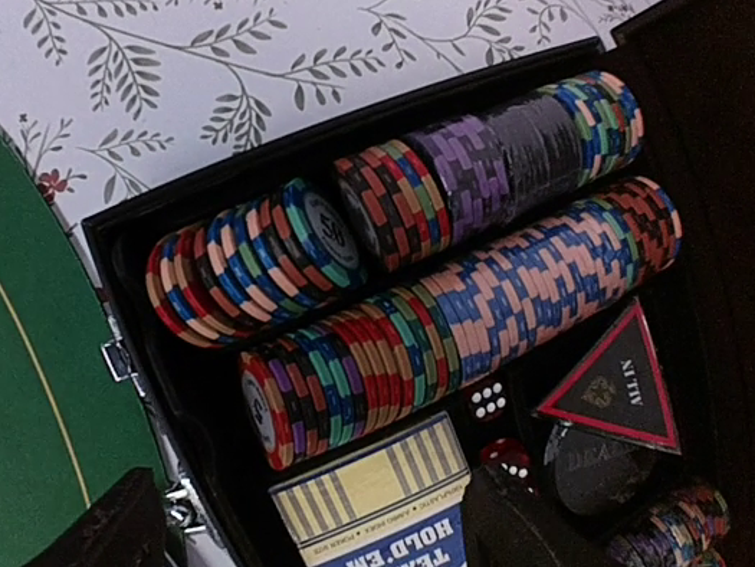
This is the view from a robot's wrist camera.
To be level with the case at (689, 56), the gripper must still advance 0.083 m.
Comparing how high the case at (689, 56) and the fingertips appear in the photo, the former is higher.
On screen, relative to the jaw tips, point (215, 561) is lower.
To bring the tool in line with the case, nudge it right.
